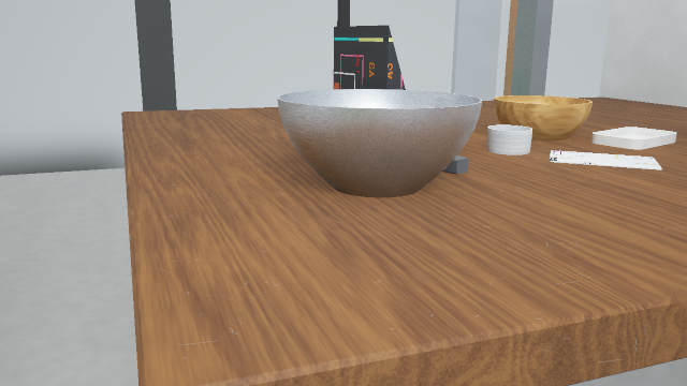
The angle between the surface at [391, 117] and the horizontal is 84°.
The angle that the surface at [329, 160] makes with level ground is 56°.
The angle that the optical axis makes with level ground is 15°.
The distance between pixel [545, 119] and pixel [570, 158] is 8.4 centimeters.
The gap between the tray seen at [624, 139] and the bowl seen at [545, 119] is 1.4 centimeters.
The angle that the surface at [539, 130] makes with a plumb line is 37°.
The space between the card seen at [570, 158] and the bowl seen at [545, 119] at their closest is 5.0 centimeters.
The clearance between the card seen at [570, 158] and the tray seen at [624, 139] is 4.1 centimeters.
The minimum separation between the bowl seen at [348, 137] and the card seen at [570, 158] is 12.3 centimeters.
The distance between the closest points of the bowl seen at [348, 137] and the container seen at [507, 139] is 11.0 centimeters.
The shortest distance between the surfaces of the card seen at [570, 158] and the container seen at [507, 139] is 1.8 centimeters.
